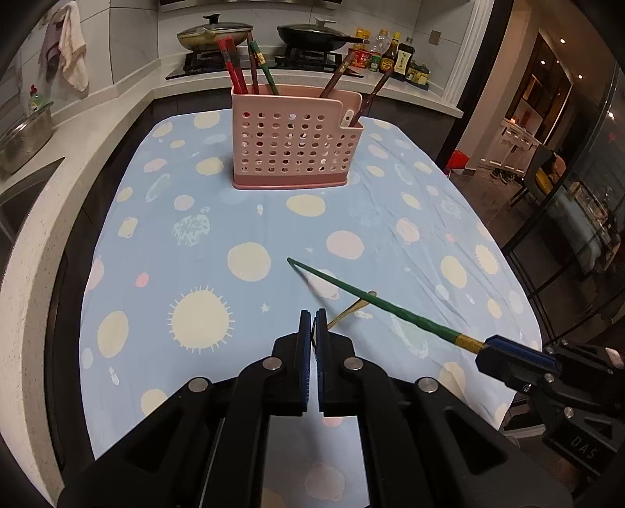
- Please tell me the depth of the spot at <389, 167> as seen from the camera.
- Around 443 millimetres.
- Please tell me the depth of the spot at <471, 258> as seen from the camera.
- Around 336 millimetres.
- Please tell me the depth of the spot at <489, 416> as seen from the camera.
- Around 182 millimetres.
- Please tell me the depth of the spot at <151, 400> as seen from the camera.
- Around 155 millimetres.
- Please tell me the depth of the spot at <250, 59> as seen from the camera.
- Around 234 millimetres.
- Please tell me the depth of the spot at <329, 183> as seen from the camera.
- Around 370 millimetres.
